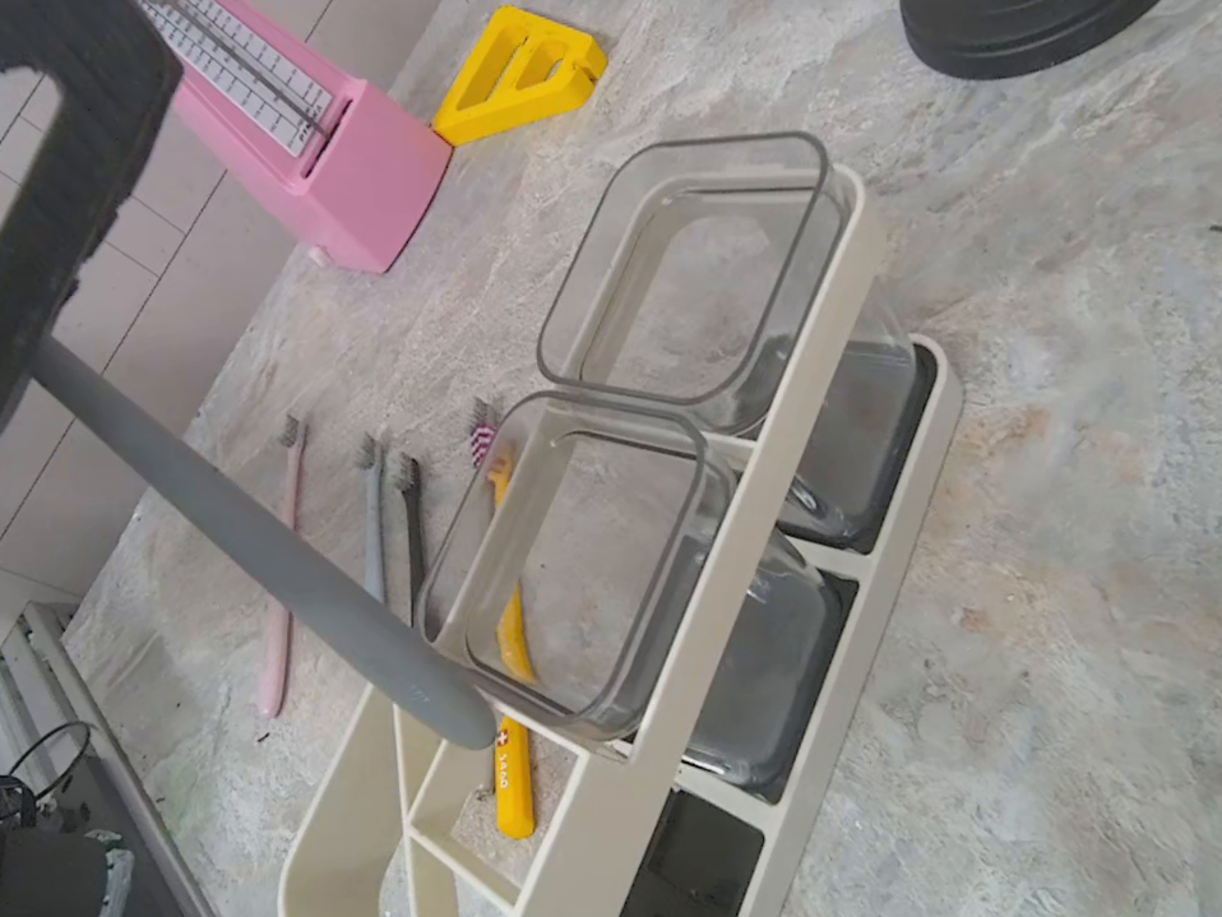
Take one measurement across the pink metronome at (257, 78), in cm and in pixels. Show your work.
Actual size ≈ 8.0 cm
Edge pixels: (208, 146), (290, 35)
Size in pixels = sqrt((290 - 208)^2 + (146 - 35)^2) = 138 px
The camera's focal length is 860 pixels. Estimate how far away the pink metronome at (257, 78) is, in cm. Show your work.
Depth = focal length * actual size / size in pixels = 860 * 8.0 / 138 = 49.9 cm
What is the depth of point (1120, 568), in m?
0.25
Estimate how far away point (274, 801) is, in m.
0.42
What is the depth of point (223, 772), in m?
0.45
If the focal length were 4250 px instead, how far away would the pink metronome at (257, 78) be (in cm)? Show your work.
Depth = focal length * actual size / size in pixels = 4250 * 8.0 / 138 = 246.4 cm
